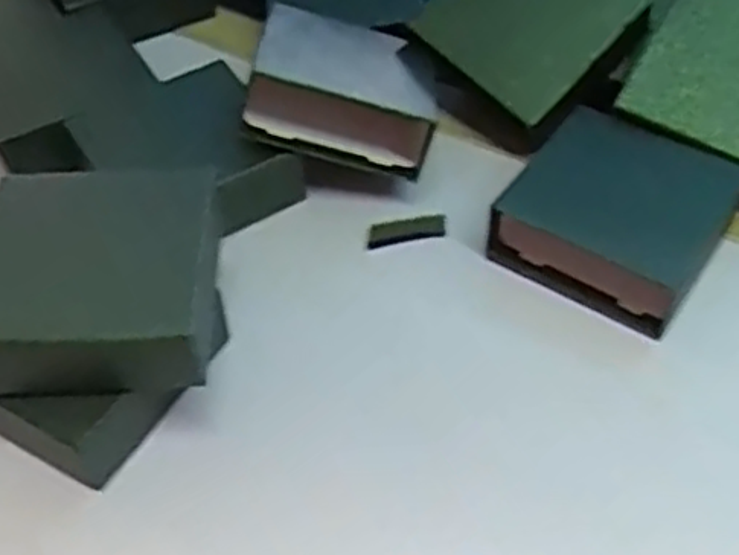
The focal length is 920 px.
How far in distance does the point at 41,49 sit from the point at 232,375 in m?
0.239

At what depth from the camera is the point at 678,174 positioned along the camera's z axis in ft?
1.454

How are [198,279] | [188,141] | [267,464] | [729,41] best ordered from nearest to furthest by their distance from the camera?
[198,279], [267,464], [729,41], [188,141]

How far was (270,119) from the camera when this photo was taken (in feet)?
1.479

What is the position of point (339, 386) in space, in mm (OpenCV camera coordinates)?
(-14, 50, 420)

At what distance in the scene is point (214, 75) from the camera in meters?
0.509

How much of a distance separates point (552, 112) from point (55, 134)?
0.256 meters

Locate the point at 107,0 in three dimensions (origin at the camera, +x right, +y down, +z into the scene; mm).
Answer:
(-159, -168, 560)

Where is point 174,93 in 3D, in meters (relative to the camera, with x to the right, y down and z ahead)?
(-0.107, -0.101, 0.507)

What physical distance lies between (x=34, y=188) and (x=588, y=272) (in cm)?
25.2

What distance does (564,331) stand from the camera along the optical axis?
427 millimetres

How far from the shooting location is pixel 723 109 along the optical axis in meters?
0.446

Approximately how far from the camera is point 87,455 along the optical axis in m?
0.359

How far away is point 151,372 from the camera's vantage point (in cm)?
36.1

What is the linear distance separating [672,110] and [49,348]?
0.309 m

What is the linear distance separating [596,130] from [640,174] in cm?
3.2

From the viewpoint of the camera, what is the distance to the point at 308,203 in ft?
1.569

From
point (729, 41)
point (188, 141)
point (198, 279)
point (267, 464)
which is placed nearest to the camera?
point (198, 279)

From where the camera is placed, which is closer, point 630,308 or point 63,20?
point 630,308

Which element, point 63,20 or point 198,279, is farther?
point 63,20

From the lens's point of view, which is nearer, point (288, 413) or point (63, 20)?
point (288, 413)

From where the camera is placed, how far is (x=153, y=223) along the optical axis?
38.8 centimetres

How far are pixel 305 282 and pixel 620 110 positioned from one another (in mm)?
179
